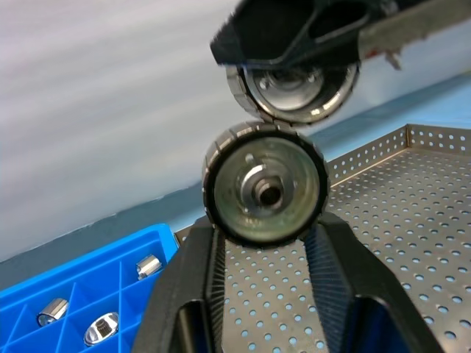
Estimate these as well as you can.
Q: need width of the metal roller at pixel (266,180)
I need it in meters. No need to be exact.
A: 0.04
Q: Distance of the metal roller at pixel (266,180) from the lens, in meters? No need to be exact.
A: 0.08
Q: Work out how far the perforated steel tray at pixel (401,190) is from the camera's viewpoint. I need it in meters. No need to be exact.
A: 0.36
